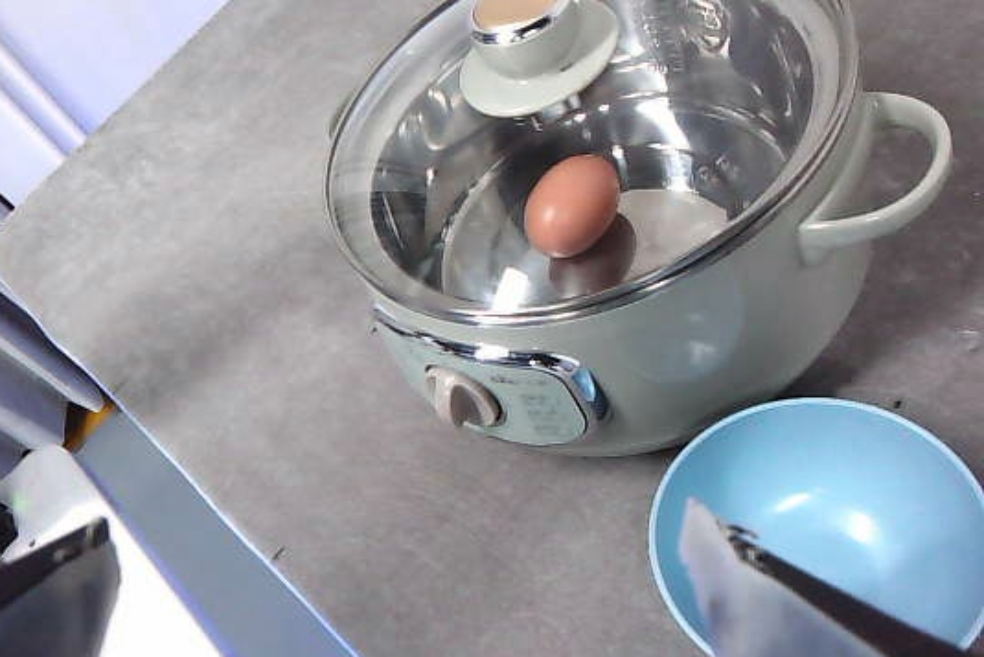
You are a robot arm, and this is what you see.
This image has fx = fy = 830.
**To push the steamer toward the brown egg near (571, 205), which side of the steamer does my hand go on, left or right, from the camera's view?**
right

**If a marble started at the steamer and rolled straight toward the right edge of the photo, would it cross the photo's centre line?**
no

